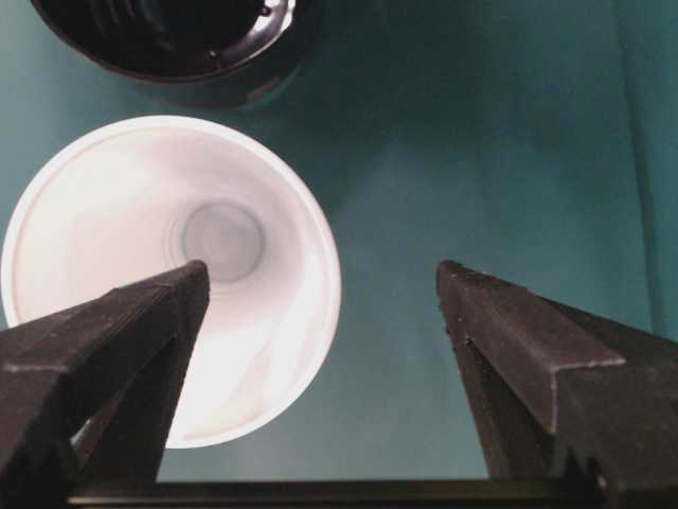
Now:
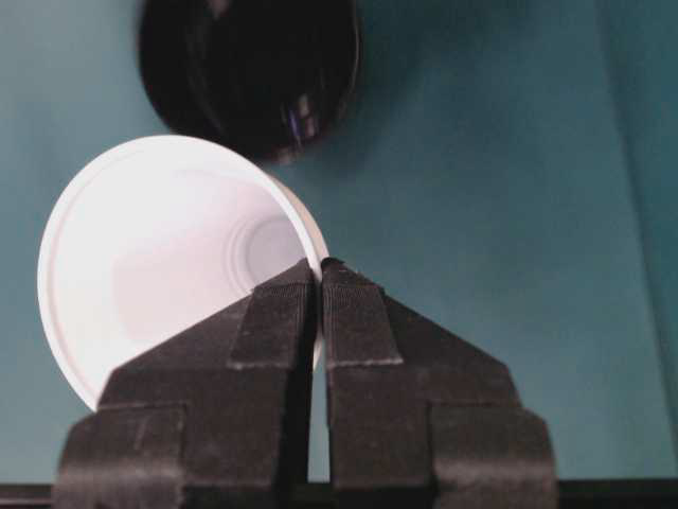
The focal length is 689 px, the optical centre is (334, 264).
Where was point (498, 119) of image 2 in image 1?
[487, 84]
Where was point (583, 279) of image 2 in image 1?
[573, 283]
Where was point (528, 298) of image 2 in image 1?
hidden
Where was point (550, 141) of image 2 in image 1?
[546, 116]
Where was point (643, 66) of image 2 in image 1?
[660, 33]
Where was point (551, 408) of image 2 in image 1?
hidden
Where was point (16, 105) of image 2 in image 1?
out of view
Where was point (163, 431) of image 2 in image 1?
on the gripper
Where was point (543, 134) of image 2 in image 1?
[539, 106]
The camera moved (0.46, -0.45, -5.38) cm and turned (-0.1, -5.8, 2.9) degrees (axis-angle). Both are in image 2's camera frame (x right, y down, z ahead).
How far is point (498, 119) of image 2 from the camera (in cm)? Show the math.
In image 1: (487, 84)
Lens distortion: small
Corrected for the turn = (487, 84) rotated by (0.1, 5.8, -2.9) degrees = (552, 68)
Shift in x = 552 - 498 = 54 px
Pixels from centre = 552 - 334 = 218 px
Depth = (focal length · move right - pixels from centre · move ahead) / shift = (689 · 0.46 - 218 · (-5.38)) / 54 = (316.94 - (-1172.84)) / 54 = 1489.78 / 54 = 27.6 cm
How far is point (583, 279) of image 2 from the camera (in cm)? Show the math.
In image 1: (573, 283)
Lens distortion: small
Corrected for the turn = (573, 283) rotated by (0.1, 5.8, -2.9) degrees = (655, 268)
Shift in x = 655 - 583 = 72 px
Pixels from centre = 655 - 334 = 321 px
Depth = (focal length · move right - pixels from centre · move ahead) / shift = (689 · 0.46 - 321 · (-5.38)) / 72 = (316.94 - (-1726.98)) / 72 = 2043.92 / 72 = 28.4 cm
